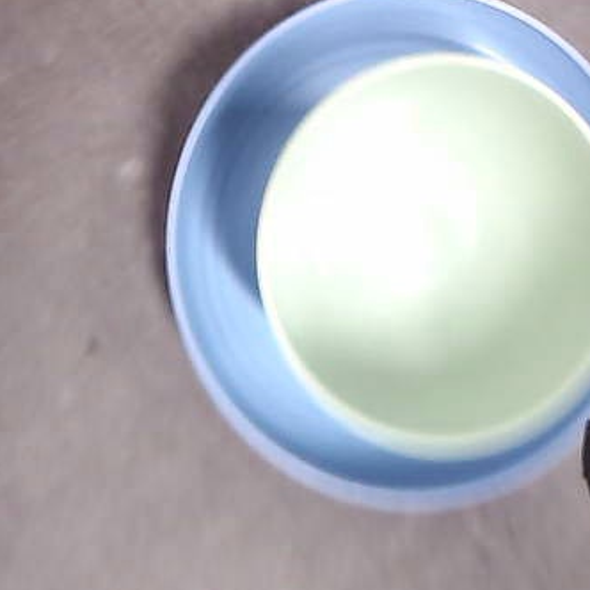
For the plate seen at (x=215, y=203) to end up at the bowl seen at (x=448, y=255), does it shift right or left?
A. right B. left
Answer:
A
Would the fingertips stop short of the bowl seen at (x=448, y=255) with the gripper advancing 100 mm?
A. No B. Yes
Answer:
B
